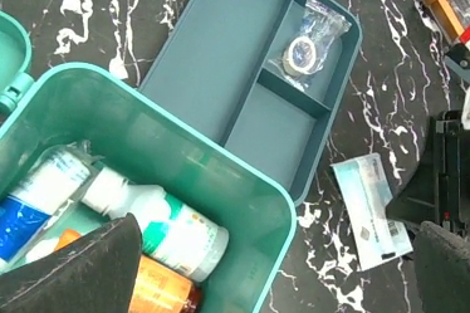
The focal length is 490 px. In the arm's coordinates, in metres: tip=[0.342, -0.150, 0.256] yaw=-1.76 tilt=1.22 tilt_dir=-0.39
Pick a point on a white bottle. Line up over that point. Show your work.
White bottle: pixel (181, 236)
Where the gripper would land: (120, 283)
Error right in the picture ~ 0.029 m
Error up in the picture ~ 0.029 m
Picture right, in the arm's axes = (cos(yaw), sin(yaw)) = (cos(-1.76), sin(-1.76)) = (-0.188, -0.982)
Picture up, in the arm's axes = (-sin(yaw), cos(yaw)) = (0.982, -0.188)
Move = error right * picture right + error up * picture up = 0.029 * (-0.188, -0.982) + 0.029 * (0.982, -0.188) = (0.023, -0.034) m
Goal = tip + move = (0.342, -0.150) + (0.023, -0.034) = (0.365, -0.184) m
Length of the move = sqrt(0.023**2 + (-0.034)**2) = 0.041 m
Already lined up (within 0.02 m)? 0.041 >= 0.02, so no
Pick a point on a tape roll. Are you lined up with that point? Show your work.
Tape roll: pixel (302, 53)
Where the gripper would land: (120, 283)
Error right in the picture ~ 0.142 m
Error up in the picture ~ 0.217 m
Picture right, in the arm's axes = (cos(yaw), sin(yaw)) = (cos(-1.76), sin(-1.76)) = (-0.188, -0.982)
Picture up, in the arm's axes = (-sin(yaw), cos(yaw)) = (0.982, -0.188)
Move = error right * picture right + error up * picture up = 0.142 * (-0.188, -0.982) + 0.217 * (0.982, -0.188) = (0.186, -0.180) m
Goal = tip + move = (0.342, -0.150) + (0.186, -0.180) = (0.528, -0.330) m
Length of the move = sqrt(0.186**2 + (-0.180)**2) = 0.259 m
Lined up (within 0.02 m)? 0.259 >= 0.02, so no
